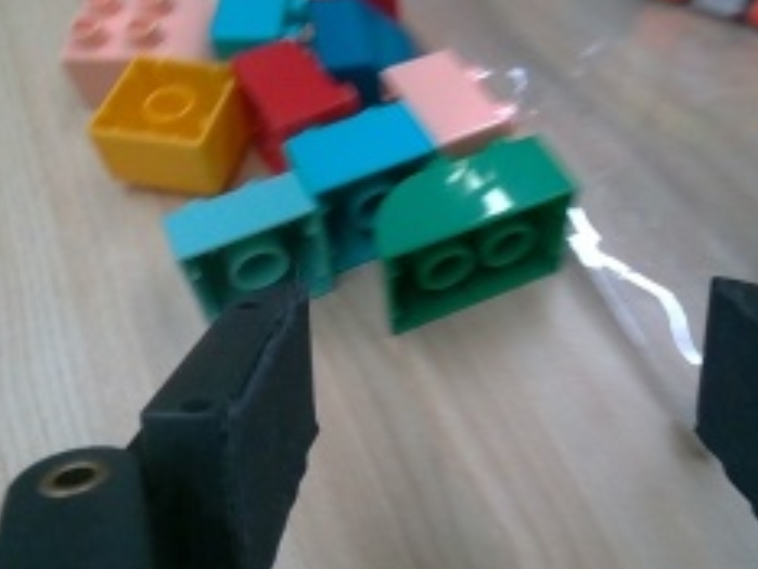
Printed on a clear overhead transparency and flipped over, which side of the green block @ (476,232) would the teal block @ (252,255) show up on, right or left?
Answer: right
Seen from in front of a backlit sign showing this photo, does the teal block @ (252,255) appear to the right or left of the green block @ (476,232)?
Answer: left
